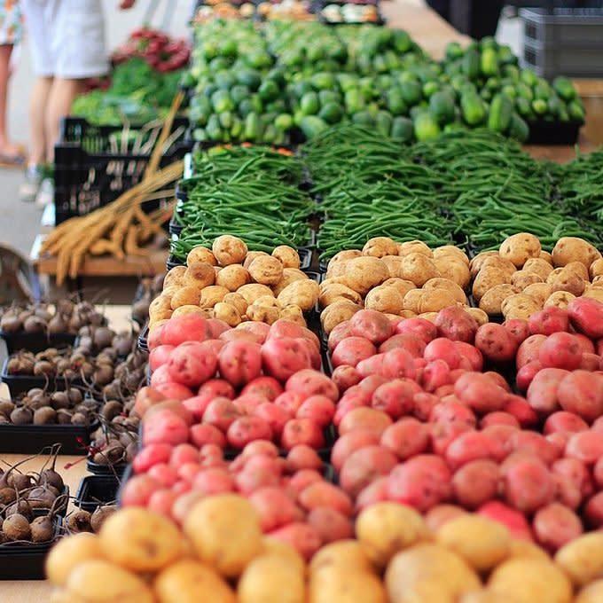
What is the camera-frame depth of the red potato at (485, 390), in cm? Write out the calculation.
Edge pixels: (454, 393), (509, 393)
Real size across the view: about 6.9 cm
Size in pixels = 509 - 454 = 55 px
Focal length: about 1780 px
Distance = focal length * real size / size in pixels = 1780 * 6.9 / 55 = 223.3 cm
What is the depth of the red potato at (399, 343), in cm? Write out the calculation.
Edge pixels: (382, 343), (424, 349)
Real size across the view: about 5.9 cm
Size in pixels = sqrt((424 - 382)^2 + (349 - 343)^2) = 42 px
Distance = focal length * real size / size in pixels = 1780 * 5.9 / 42 = 250.0 cm
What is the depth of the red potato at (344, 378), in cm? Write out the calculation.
Edge pixels: (333, 382), (357, 369)
Real size across the view: about 3.5 cm
Size in pixels = sqrt((357 - 333)^2 + (382 - 369)^2) = 27 px
Distance = focal length * real size / size in pixels = 1780 * 3.5 / 27 = 230.7 cm
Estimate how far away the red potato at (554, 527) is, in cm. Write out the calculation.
Edge pixels: (536, 538), (576, 513)
Real size across the view: about 5.2 cm
Size in pixels = sqrt((576 - 536)^2 + (538 - 513)^2) = 47 px
Distance = focal length * real size / size in pixels = 1780 * 5.2 / 47 = 196.9 cm
